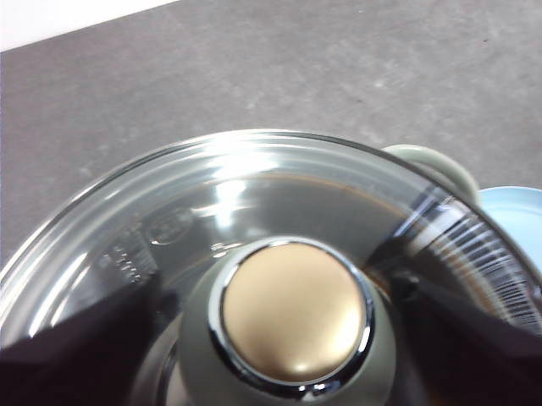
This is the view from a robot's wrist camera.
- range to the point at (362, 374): 9.9 cm
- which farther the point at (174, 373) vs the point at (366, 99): the point at (366, 99)
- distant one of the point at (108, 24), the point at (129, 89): the point at (108, 24)
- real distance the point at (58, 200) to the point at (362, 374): 33.4 cm
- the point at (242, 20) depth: 51.9 cm
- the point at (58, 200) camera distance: 34.8 cm
